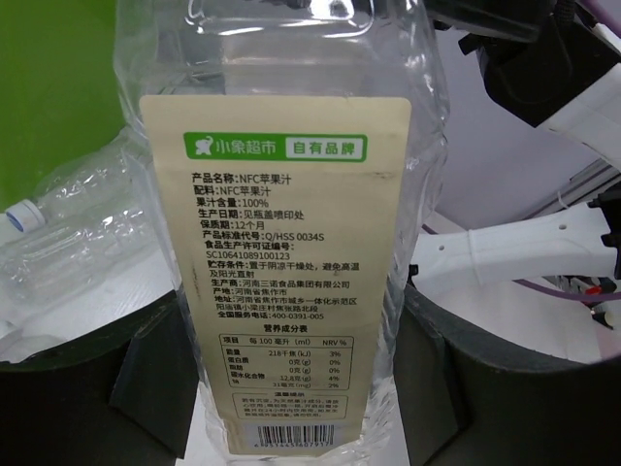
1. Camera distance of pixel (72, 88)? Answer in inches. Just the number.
14.9
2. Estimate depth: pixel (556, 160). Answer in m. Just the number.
0.594
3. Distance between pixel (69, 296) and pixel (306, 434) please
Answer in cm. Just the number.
37.3
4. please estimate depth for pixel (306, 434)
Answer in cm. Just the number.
13.4
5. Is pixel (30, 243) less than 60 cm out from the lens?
Yes
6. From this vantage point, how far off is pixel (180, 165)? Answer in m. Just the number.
0.085
